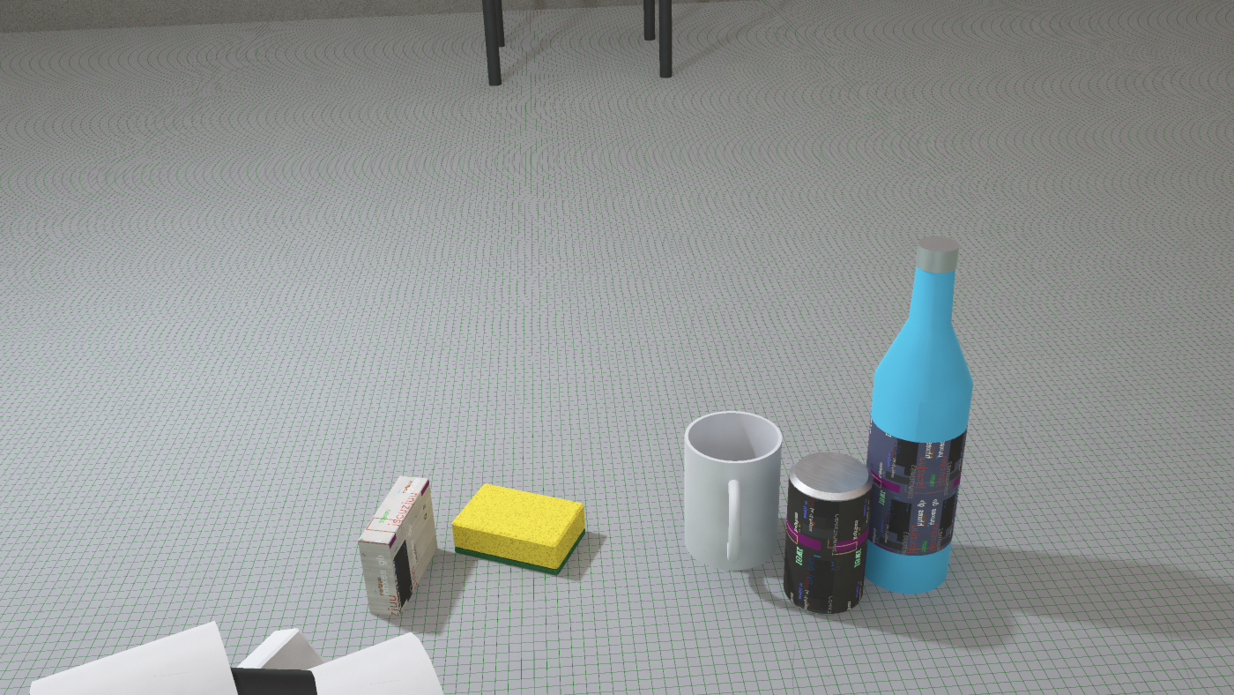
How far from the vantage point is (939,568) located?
0.934m

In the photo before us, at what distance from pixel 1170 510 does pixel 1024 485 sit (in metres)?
0.128

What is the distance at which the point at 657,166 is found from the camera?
1.943 meters

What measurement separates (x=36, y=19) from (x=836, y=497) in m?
3.069

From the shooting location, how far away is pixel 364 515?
1059mm

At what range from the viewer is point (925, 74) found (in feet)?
8.008

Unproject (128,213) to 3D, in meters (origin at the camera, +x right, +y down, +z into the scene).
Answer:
(-0.792, -0.216, 1.808)

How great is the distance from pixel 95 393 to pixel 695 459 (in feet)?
2.461

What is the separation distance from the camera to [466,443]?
3.828 feet

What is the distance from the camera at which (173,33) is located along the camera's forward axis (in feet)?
10.028

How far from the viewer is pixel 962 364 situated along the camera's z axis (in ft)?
2.823

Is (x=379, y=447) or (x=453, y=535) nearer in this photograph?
(x=453, y=535)

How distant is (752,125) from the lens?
214.0 cm

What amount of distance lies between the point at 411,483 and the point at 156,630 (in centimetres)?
23.8

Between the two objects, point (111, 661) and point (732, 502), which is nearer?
point (111, 661)

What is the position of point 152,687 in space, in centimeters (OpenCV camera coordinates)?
(-19.0, 13.9, 45.7)

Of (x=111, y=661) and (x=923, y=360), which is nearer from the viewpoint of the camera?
(x=111, y=661)
